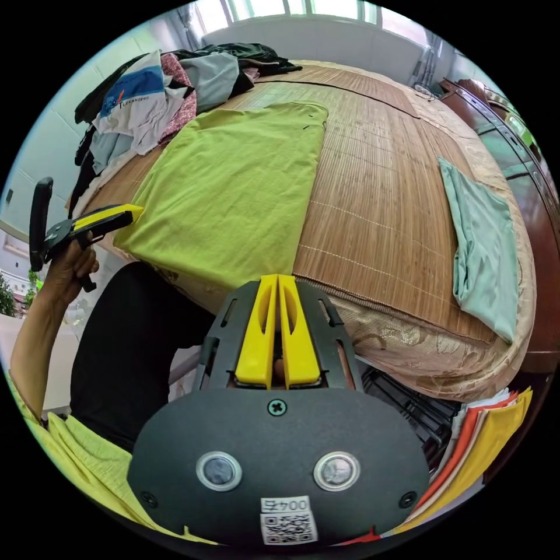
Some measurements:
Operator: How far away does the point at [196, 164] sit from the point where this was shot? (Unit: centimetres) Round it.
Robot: 22 centimetres
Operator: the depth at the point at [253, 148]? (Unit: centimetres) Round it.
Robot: 23 centimetres
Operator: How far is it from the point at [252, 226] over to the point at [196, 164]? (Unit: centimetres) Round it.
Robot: 19 centimetres
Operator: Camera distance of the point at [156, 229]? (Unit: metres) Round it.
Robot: 0.20 metres
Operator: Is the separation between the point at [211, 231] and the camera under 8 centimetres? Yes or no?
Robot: no
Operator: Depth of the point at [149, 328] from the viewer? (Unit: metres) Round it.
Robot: 0.23 metres
